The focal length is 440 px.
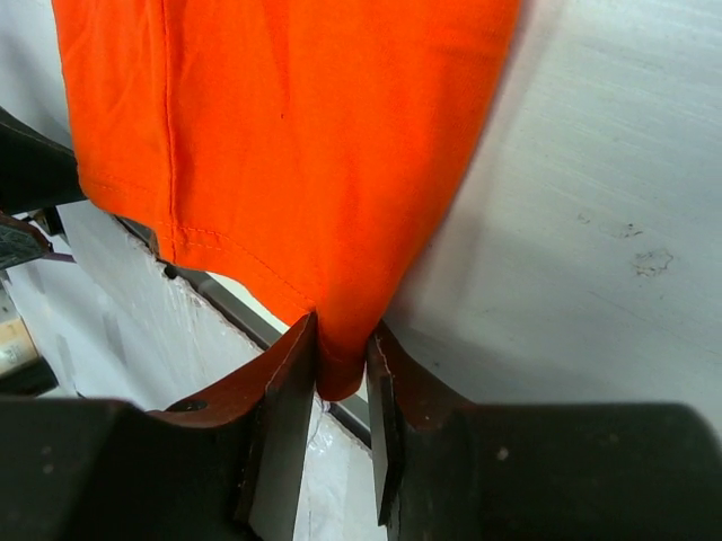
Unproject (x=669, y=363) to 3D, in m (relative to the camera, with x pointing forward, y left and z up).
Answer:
(0.091, -0.064, -0.018)

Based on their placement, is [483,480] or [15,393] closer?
[483,480]

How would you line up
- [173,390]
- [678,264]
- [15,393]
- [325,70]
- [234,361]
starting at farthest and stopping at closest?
[15,393] > [173,390] > [234,361] > [325,70] > [678,264]

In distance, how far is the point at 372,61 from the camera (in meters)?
0.101

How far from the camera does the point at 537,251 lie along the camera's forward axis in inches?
3.94

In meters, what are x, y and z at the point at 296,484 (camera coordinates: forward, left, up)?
(0.119, 0.018, -0.056)

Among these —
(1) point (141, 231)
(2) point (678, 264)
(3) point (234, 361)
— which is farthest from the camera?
(1) point (141, 231)

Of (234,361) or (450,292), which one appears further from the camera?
(234,361)

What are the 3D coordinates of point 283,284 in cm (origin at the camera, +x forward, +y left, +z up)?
(15.7, 2.8, -0.3)

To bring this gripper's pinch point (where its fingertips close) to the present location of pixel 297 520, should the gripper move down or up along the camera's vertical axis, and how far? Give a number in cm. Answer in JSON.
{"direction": "down", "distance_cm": 13.9}

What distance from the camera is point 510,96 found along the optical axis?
90mm

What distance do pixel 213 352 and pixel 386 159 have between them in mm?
175

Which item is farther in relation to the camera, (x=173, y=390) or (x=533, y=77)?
(x=173, y=390)

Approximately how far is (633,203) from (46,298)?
0.689 m

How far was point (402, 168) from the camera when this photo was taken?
0.106 metres

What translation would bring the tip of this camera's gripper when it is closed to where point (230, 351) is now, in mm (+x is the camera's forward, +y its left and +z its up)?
(74, 60, -21)

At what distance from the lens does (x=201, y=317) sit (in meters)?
0.231

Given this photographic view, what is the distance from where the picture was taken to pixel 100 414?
3.6 cm

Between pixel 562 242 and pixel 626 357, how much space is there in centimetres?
2.9

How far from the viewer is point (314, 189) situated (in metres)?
0.128

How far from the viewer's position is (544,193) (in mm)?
94

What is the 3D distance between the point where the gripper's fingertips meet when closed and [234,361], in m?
0.100

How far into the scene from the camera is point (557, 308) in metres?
0.102

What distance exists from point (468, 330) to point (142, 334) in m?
0.299

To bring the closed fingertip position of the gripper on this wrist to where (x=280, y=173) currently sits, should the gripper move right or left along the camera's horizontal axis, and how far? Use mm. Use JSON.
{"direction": "left", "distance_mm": 19}

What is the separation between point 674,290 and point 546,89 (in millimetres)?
46

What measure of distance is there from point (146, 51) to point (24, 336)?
858 mm
